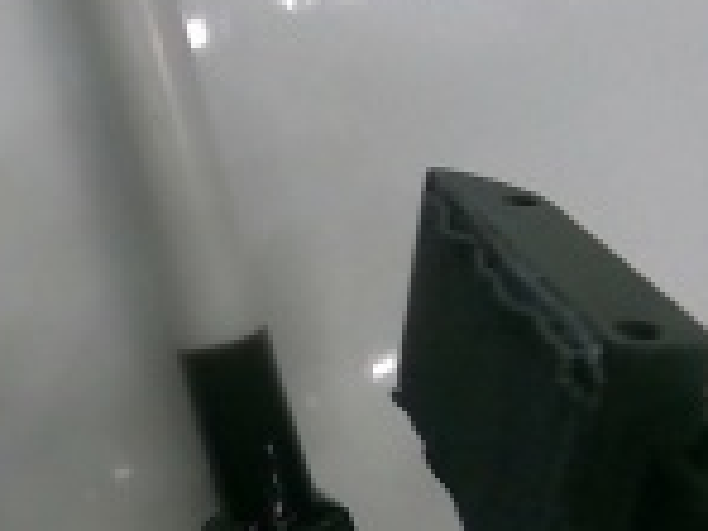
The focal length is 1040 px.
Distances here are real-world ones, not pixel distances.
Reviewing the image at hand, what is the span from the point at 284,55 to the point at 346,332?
33 millimetres

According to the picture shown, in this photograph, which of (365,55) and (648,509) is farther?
(365,55)

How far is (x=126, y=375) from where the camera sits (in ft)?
0.38

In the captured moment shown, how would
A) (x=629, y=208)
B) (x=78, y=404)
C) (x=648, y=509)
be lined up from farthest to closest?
(x=629, y=208) → (x=78, y=404) → (x=648, y=509)

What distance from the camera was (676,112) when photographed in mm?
137

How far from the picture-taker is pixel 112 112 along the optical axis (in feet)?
0.37

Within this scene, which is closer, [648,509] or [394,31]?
[648,509]

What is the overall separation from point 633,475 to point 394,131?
0.05m

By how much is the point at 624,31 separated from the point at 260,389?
61mm

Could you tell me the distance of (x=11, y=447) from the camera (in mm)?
111

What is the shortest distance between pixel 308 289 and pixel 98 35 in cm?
3.7

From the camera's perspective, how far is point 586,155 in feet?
0.44

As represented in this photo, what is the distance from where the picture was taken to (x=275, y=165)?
0.12 m

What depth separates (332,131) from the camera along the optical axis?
123 millimetres

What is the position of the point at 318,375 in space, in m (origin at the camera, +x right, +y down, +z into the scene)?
(-0.005, 0.013, 0.123)

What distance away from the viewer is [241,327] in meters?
0.12

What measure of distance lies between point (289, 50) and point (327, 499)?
0.05 m

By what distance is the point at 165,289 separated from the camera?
11.5 centimetres

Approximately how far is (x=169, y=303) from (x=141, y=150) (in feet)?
0.06

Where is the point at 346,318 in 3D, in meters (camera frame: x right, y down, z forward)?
(-0.001, 0.006, 0.124)

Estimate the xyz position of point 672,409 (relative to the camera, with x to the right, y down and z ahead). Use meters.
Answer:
(0.024, 0.011, 0.086)

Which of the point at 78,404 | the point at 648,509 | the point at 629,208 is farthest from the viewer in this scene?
the point at 629,208

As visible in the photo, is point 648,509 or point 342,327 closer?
point 648,509
